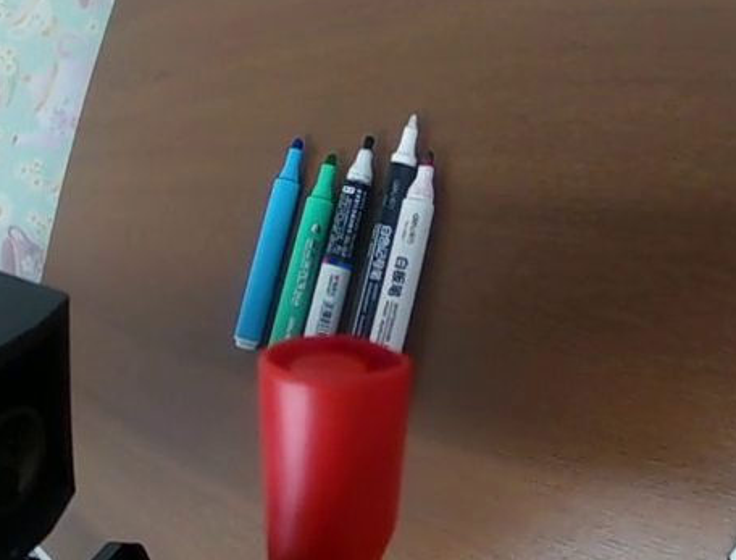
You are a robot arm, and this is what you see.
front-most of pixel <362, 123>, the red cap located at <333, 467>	The red cap located at <333, 467>
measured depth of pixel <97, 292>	525 mm
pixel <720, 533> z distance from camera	215 mm
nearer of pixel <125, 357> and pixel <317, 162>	Pixel <317, 162>
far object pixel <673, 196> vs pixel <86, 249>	Pixel <86, 249>
